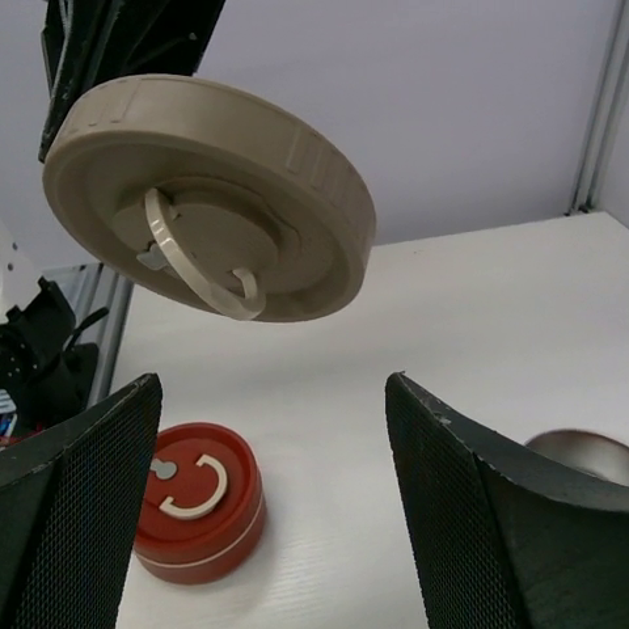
Input: In image terms, is the beige lid left of the end effector? True or false?
Output: True
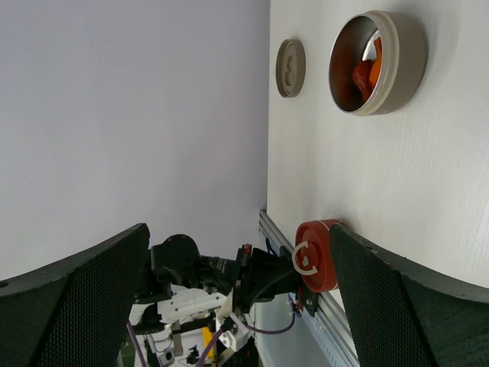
Input: In image terms, is the red food at pixel <361, 76> left of the end effector? True or false?
Output: False
